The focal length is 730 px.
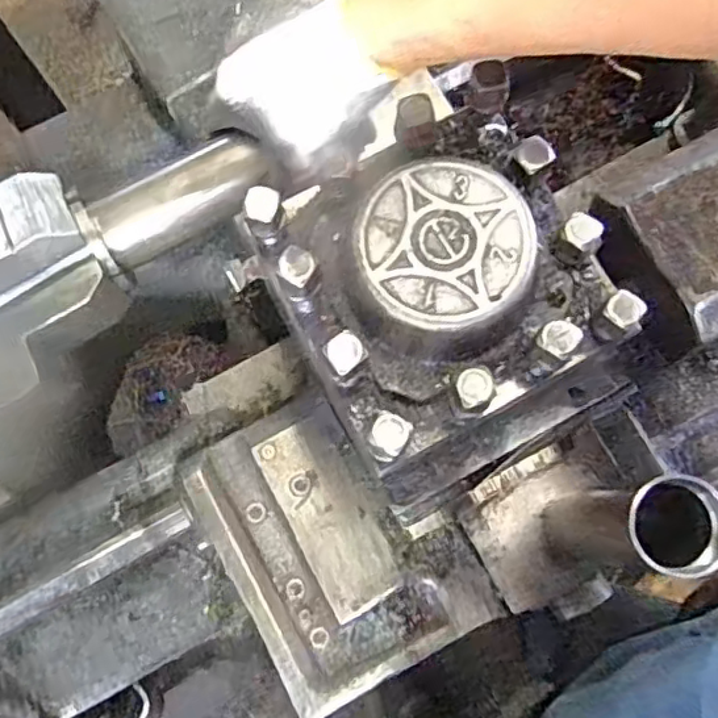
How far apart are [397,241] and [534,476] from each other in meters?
0.239

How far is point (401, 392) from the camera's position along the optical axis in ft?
1.168

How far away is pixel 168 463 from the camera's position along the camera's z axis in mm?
562

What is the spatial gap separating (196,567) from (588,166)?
1.683ft

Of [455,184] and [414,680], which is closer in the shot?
[455,184]

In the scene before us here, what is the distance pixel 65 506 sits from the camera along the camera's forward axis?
559mm

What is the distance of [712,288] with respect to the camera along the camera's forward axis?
1.459 ft

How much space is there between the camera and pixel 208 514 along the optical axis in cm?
52.1

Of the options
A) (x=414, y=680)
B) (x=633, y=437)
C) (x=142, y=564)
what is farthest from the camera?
(x=414, y=680)

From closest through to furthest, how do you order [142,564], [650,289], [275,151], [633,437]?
1. [275,151]
2. [650,289]
3. [633,437]
4. [142,564]

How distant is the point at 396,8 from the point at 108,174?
329mm

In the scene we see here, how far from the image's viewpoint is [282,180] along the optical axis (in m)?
0.407

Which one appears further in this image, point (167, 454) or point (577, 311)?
point (167, 454)

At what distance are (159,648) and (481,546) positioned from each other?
0.293 m

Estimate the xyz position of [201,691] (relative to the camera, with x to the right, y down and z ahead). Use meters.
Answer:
(-0.275, 0.581, 1.284)

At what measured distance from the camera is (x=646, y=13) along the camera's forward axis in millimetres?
283

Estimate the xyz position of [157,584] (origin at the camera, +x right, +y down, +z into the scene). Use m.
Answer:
(-0.165, 0.184, 0.599)

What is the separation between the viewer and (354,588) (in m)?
0.506

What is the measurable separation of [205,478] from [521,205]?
0.310 m

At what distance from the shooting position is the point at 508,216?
0.332 metres

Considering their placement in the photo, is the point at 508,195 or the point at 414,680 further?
the point at 414,680

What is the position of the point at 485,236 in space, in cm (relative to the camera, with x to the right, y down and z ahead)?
(5.7, -5.6, 33.1)

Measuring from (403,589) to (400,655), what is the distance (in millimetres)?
43
